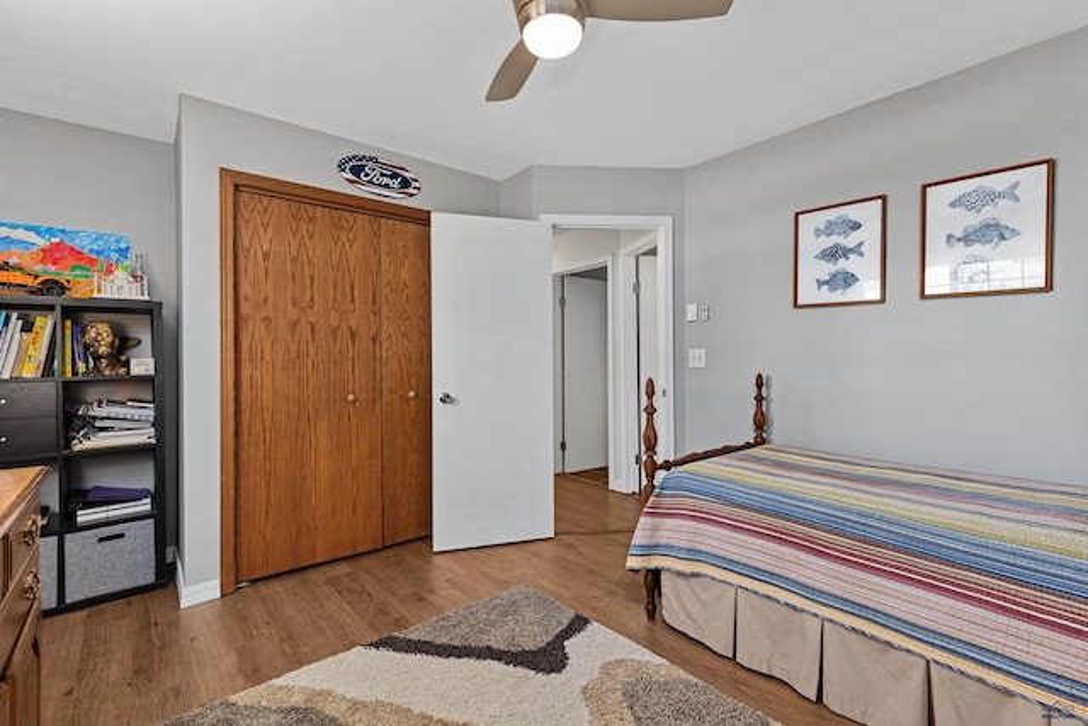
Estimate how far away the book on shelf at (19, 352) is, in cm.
235.0
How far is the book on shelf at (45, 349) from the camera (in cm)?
238.8
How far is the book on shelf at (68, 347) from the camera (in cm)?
245.9
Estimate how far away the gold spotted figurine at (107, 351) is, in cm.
255.3
